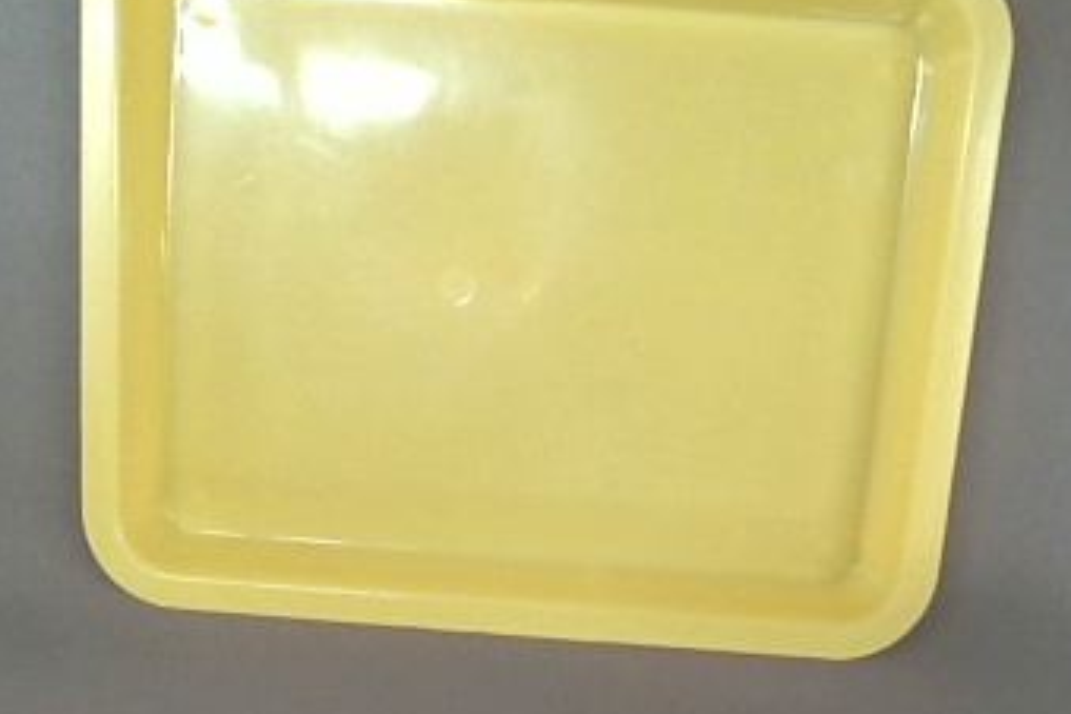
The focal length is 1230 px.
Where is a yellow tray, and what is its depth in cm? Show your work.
Position in the image: (532, 257)
Edge pixels: (82, 237), (974, 305)
Size in pixels = sqrt((974 - 82)**2 + (305 - 237)**2) = 895 px
Physical size ~ 33.3 cm
Depth = focal length * physical size / size in pixels = 1230 * 33.3 / 895 = 45.8 cm
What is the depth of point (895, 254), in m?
0.473
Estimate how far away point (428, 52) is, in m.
0.459
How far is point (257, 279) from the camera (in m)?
0.478
